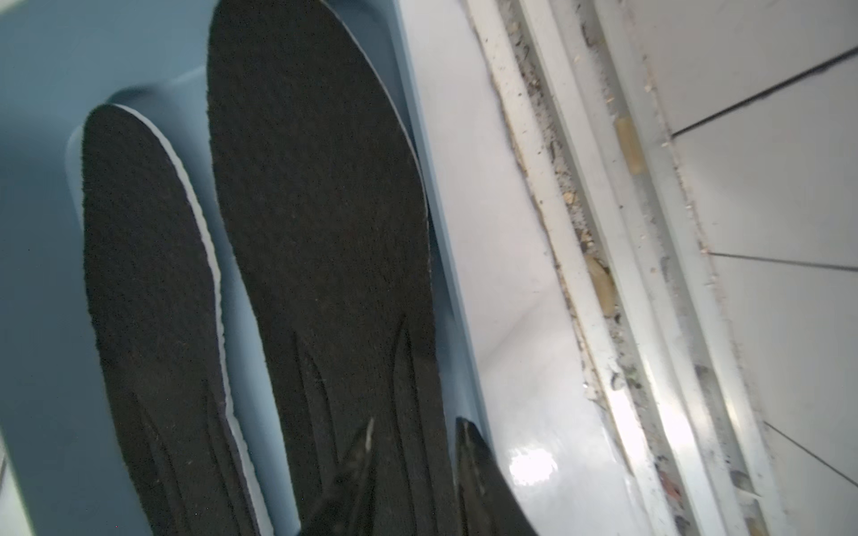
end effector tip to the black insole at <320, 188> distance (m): 0.09
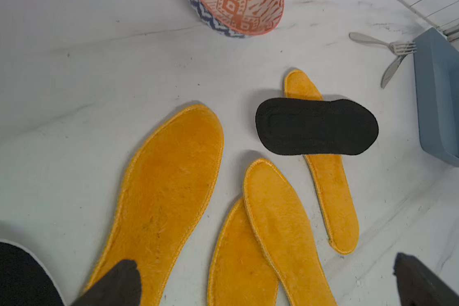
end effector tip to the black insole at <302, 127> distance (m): 0.27
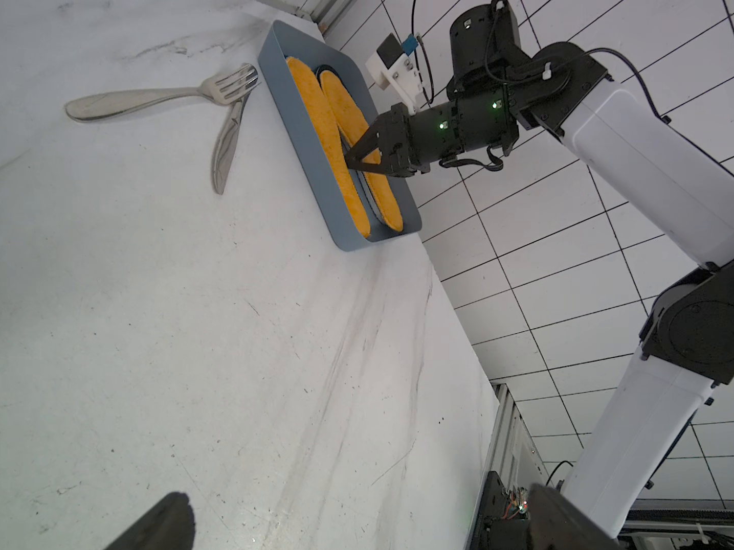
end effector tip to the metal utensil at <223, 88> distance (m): 0.40
